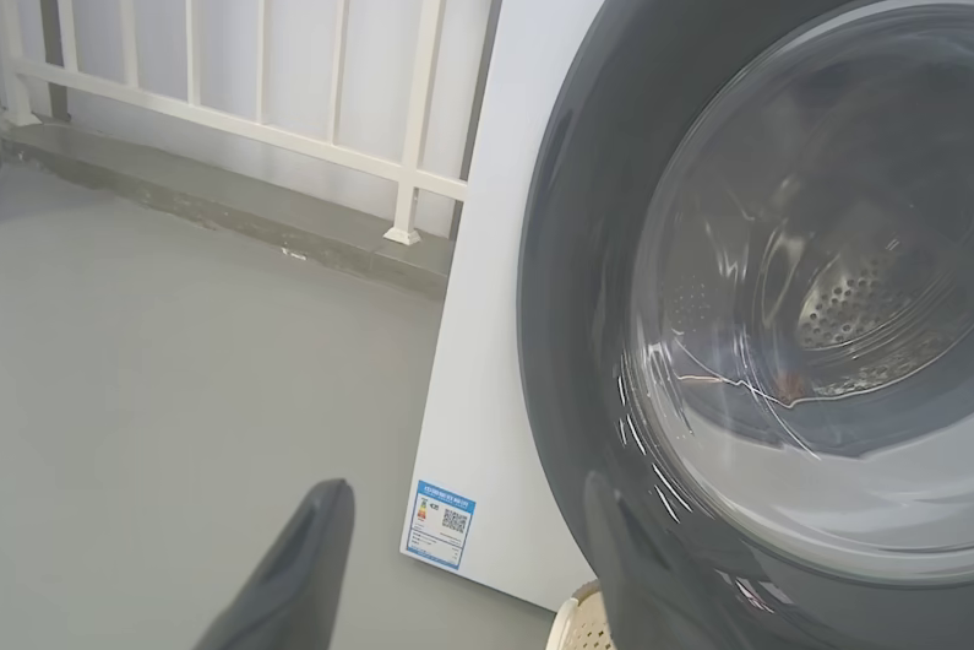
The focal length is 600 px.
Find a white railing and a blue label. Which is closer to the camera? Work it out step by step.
White railing: pixel (264, 128), depth ≈ 123.1 cm
Blue label: pixel (442, 524), depth ≈ 63.8 cm
Comparison: 63.8 < 123.1
Closer: blue label
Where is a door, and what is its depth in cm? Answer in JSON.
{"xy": [926, 286], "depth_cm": 43.4}
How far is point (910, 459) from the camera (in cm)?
48.6
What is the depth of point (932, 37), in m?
0.354
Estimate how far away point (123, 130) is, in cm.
140.6
